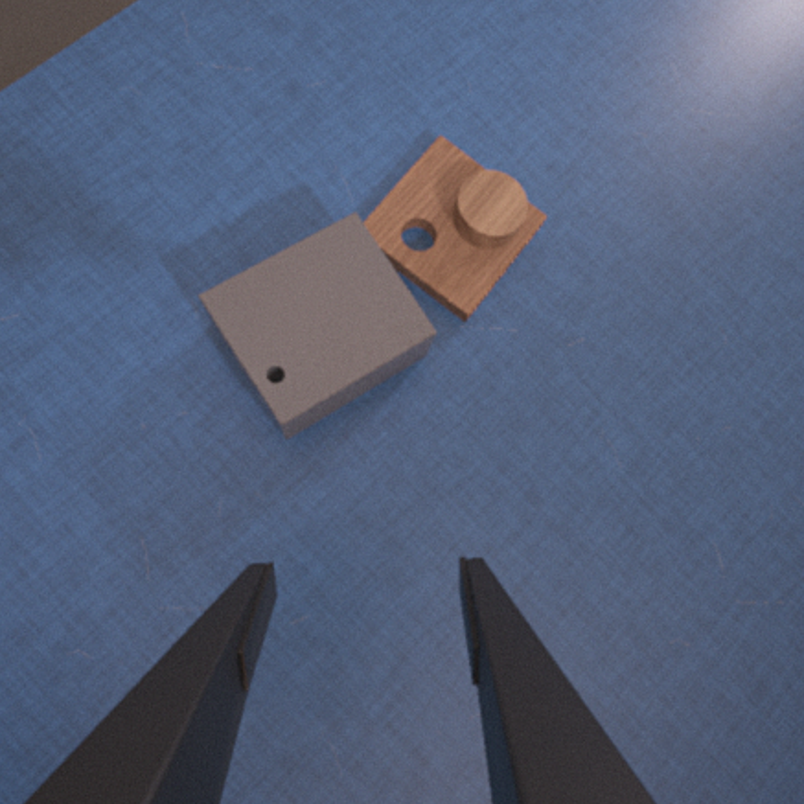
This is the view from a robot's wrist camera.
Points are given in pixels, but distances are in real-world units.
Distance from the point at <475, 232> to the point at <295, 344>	10.8cm
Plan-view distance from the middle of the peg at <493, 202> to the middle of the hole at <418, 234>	3.7cm
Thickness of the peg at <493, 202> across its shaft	3.5cm
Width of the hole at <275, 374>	0.8cm
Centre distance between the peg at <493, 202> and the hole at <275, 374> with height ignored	13.9cm
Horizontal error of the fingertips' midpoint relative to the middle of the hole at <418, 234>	16.8cm
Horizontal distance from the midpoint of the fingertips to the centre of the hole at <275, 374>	8.8cm
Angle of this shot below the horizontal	75 deg
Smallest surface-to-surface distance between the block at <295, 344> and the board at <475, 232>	0.4cm
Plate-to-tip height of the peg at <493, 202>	1.4cm
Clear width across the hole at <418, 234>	1.8cm
